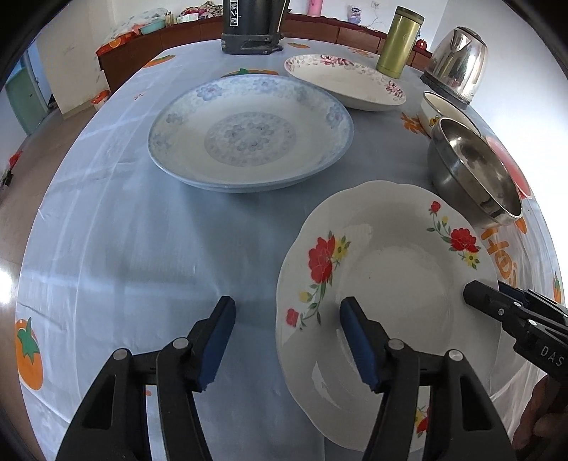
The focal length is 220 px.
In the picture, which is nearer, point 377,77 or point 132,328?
point 132,328

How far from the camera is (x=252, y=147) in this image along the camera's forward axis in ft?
0.568

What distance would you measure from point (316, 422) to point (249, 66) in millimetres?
436

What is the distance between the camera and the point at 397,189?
5.37 inches

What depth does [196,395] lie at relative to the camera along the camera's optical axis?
0.323ft

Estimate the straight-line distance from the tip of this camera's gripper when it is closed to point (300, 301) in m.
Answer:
0.028

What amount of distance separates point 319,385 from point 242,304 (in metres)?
0.065

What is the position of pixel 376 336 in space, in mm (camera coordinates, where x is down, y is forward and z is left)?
(38, 78, -37)

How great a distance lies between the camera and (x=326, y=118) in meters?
0.181

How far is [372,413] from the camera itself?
86 mm

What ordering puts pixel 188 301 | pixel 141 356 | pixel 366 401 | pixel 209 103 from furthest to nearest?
pixel 209 103 → pixel 188 301 → pixel 366 401 → pixel 141 356

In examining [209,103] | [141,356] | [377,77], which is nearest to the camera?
[141,356]

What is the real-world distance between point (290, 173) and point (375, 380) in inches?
5.80

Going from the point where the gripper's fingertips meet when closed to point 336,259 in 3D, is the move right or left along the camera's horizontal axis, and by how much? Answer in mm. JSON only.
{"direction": "right", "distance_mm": 30}

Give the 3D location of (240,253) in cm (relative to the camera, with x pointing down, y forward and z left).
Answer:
(0.6, 13.8, 2.9)

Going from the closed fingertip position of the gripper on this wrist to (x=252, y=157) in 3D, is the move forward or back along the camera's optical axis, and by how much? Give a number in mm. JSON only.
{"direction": "forward", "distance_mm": 38}

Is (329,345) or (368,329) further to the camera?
(329,345)

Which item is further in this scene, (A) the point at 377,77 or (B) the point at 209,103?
(A) the point at 377,77

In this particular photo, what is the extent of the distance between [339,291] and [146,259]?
0.132 meters

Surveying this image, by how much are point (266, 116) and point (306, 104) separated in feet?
0.143

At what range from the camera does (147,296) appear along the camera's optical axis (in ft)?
0.392

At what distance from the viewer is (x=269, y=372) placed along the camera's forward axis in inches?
4.33

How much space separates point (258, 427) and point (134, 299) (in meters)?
0.114

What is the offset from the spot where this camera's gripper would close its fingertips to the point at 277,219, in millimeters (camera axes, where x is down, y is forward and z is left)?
(-52, 20, 6)

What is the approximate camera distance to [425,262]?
0.471 feet

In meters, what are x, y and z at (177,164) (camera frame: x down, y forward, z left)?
(-0.063, 0.148, 0.086)

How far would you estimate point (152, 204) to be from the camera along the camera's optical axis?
14.8 cm
